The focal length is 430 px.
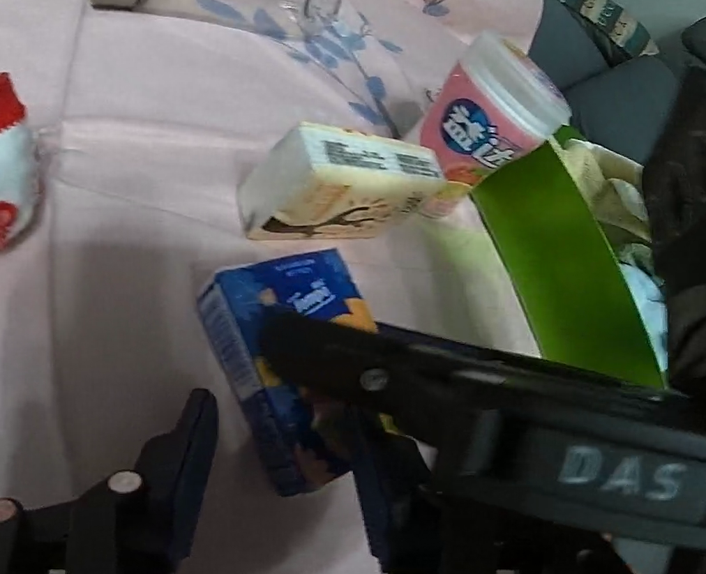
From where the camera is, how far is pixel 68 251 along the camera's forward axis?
119 millimetres

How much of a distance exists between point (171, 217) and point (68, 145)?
0.178 ft

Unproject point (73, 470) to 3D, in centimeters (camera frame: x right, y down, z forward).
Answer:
(-7.6, 5.2, 9.2)

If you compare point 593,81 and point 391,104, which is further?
point 593,81

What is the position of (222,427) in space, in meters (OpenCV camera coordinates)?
(-0.040, 0.045, 0.126)

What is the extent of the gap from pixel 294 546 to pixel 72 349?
9.4 centimetres

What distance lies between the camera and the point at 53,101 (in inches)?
5.43

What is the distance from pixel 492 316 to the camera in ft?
0.794

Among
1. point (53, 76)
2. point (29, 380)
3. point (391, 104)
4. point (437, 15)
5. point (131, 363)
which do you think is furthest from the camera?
point (437, 15)

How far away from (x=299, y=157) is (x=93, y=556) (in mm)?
125

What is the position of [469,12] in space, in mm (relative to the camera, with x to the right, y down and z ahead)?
(202, -430, 563)

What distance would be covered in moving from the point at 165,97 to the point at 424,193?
128mm

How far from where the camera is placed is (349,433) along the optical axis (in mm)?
105

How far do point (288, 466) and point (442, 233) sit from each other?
176 mm

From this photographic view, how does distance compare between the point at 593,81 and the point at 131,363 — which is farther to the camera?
the point at 593,81

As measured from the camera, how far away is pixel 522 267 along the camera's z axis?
0.266 meters

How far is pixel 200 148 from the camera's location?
0.570 feet

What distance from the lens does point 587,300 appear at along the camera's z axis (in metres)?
0.228

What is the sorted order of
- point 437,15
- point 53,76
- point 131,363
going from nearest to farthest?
point 131,363 → point 53,76 → point 437,15

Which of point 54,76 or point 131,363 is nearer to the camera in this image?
point 131,363

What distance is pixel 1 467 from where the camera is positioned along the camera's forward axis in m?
0.079

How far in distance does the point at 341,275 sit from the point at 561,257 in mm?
166

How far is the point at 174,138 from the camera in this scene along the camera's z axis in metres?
0.168
